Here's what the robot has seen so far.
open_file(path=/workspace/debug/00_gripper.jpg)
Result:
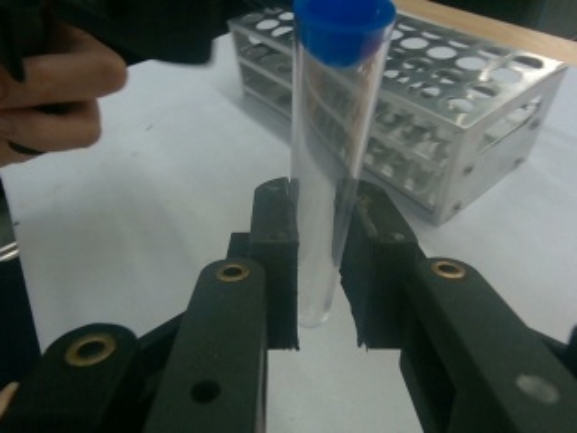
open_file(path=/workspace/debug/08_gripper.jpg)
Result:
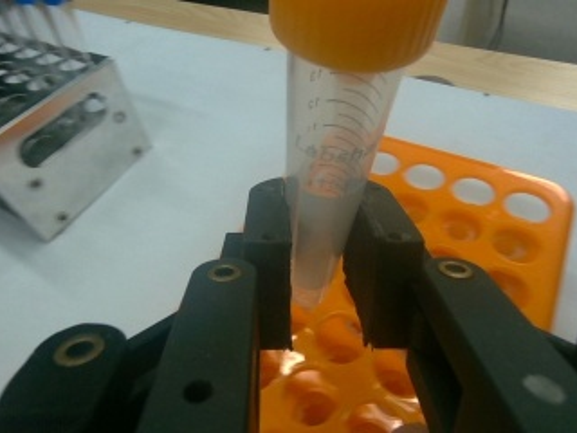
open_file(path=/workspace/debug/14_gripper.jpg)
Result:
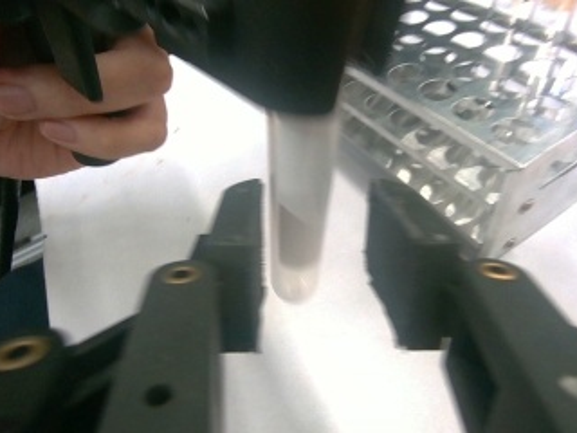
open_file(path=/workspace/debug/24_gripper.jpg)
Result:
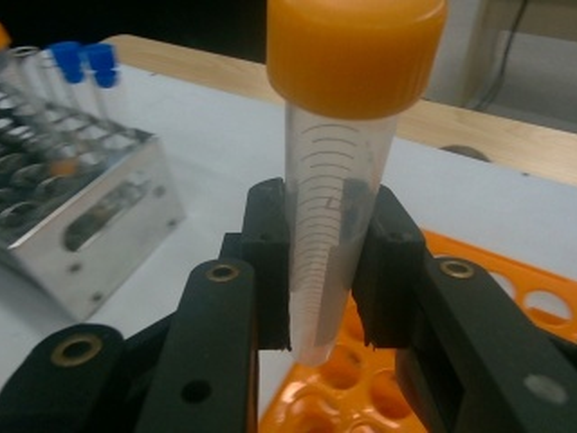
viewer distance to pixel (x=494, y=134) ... 36.3 centimetres.
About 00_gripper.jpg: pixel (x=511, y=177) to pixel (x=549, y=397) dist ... 26.9 centimetres.
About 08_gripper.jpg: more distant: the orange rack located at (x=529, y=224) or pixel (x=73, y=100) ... Pixel (x=73, y=100).
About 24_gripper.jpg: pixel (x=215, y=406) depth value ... 4.6 centimetres.
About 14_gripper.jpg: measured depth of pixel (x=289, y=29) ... 5.6 centimetres.
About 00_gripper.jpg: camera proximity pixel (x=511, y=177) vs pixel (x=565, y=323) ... Pixel (x=565, y=323).
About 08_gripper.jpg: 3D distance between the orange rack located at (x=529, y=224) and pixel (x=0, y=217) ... 31.8 centimetres.
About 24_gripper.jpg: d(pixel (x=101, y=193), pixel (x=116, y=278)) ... 6.0 centimetres.
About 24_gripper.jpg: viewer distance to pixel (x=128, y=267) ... 25.6 centimetres.
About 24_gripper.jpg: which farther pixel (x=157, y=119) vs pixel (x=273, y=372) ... Pixel (x=157, y=119).
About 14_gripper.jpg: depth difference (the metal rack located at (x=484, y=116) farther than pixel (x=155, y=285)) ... 11.2 centimetres.
